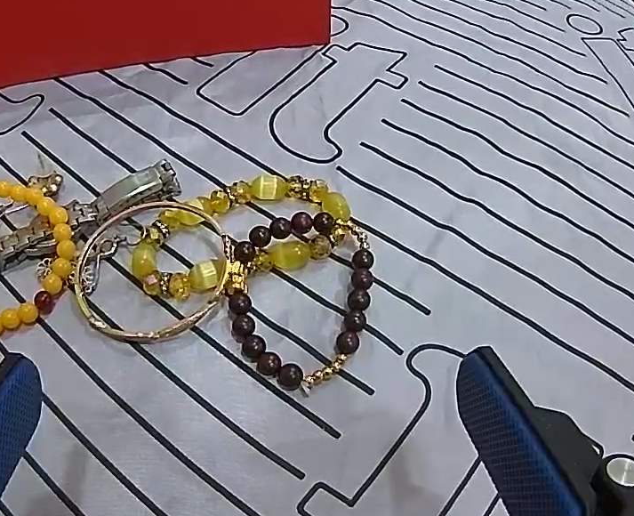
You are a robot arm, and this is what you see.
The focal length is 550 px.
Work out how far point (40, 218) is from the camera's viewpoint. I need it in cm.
20.7 centimeters
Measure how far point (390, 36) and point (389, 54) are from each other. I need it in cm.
1.8 centimeters
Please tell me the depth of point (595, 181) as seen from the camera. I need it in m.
0.235 meters
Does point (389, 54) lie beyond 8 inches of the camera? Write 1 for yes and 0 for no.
1
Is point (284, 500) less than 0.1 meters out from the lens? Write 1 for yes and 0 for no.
0
